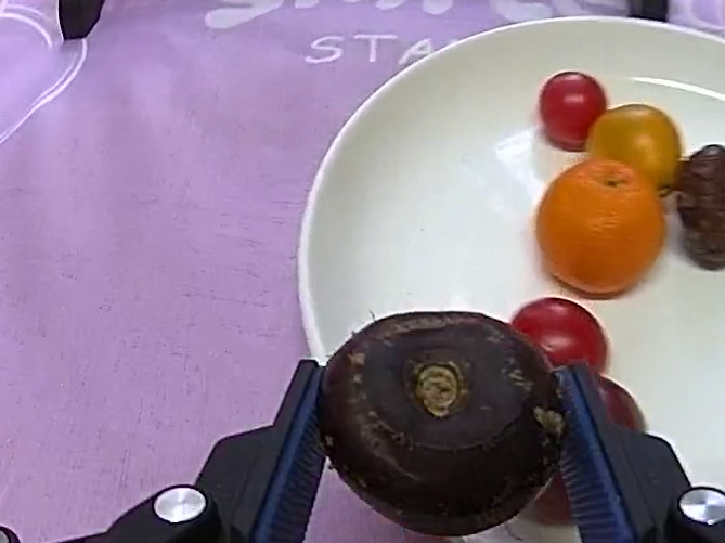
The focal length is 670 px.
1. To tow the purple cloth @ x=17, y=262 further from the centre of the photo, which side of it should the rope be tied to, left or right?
left
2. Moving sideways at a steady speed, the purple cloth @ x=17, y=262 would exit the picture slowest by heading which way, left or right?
right
